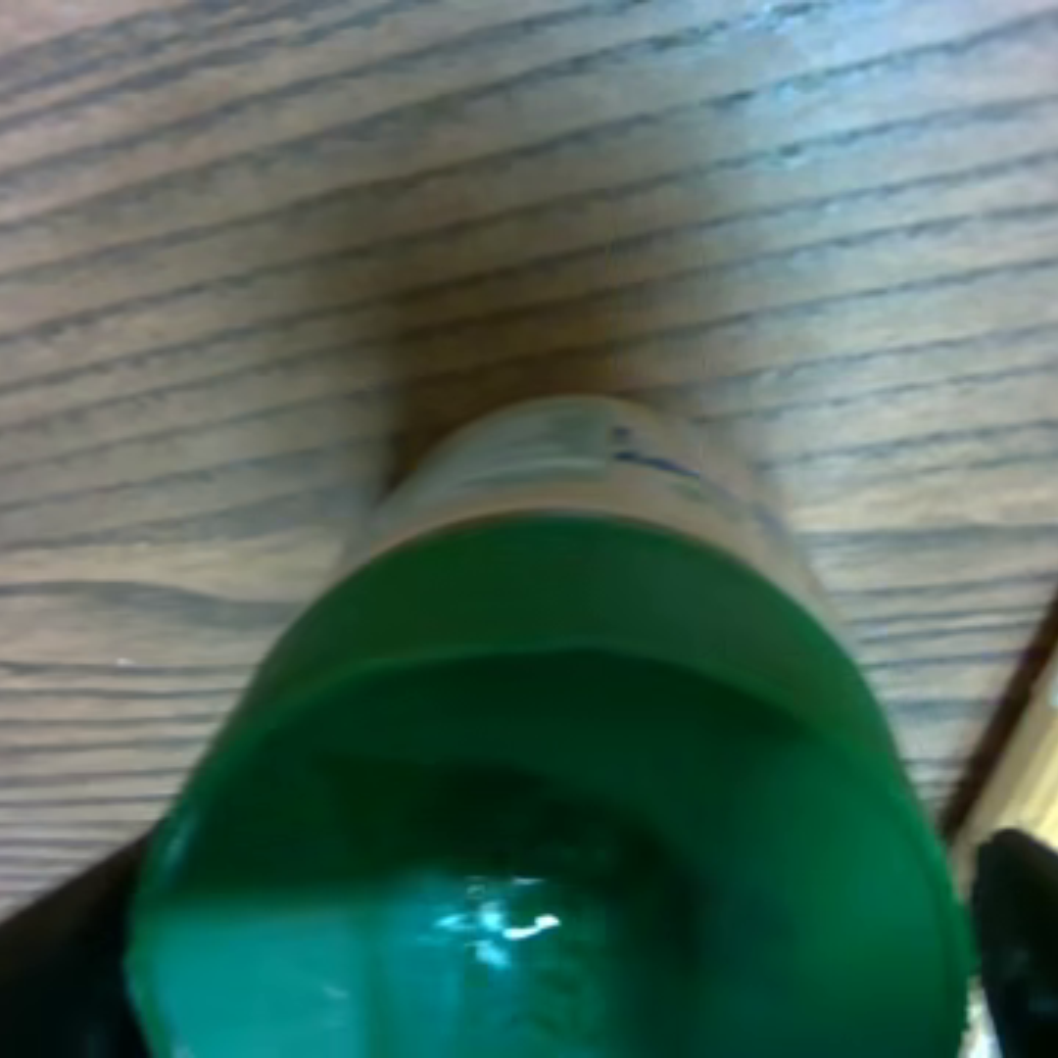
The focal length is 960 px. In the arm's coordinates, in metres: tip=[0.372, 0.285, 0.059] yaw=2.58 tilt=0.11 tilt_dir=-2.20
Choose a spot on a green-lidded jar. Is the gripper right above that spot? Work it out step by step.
Green-lidded jar: pixel (542, 839)
Spot straight below the gripper: (596, 616)
Offset right in the image ≈ -0.004 m
Offset up in the image ≈ 0.021 m, after correcting for the viewing angle (in raw pixels, the point is below the landing spot)
Image right, in the arm's axes = (cos(yaw), sin(yaw)) = (cos(2.58), sin(2.58)) = (-0.846, 0.533)
Image up, in the arm's axes = (-sin(yaw), cos(yaw)) = (-0.533, -0.846)
Move = offset right * image right + offset up * image up = -0.004 * (-0.846, 0.533) + 0.021 * (-0.533, -0.846) = (-0.008, -0.020) m
Goal = tip + move = (0.372, 0.285) + (-0.008, -0.020) = (0.364, 0.265) m
Length of the move = sqrt((-0.008)^2 + (-0.020)^2) = 0.022 m
Lined up (within 0.02 m)? 0.022 >= 0.02, so no
